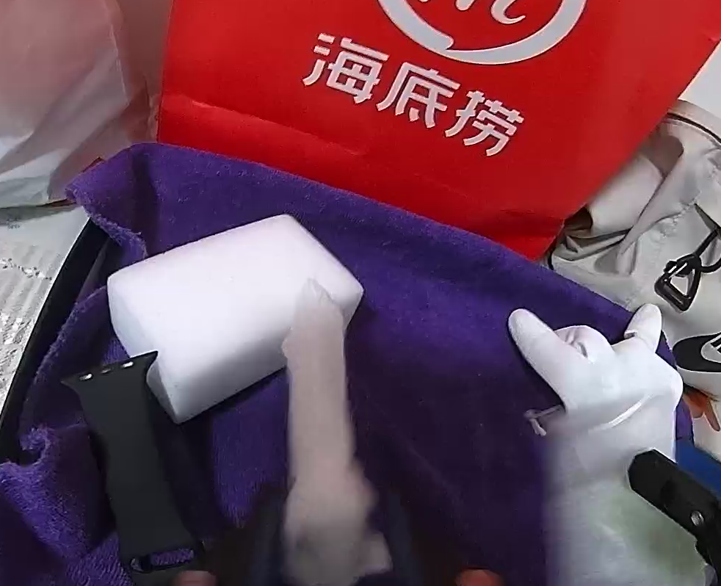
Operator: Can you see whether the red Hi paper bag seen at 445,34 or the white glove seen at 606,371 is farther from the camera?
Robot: the white glove
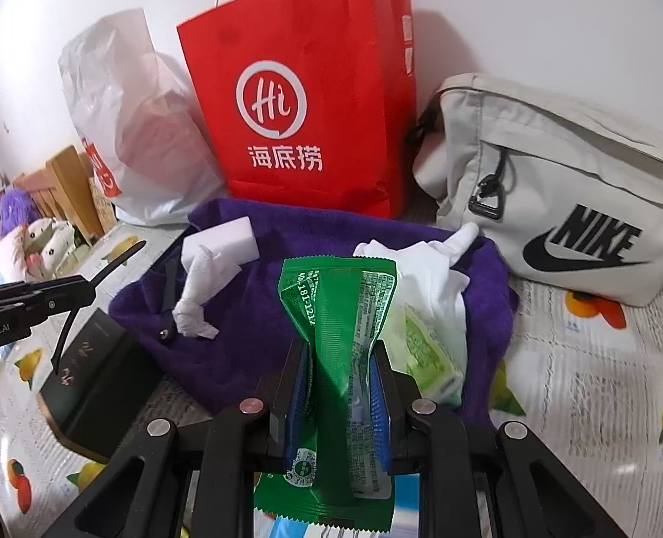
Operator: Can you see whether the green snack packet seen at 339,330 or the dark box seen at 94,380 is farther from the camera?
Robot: the dark box
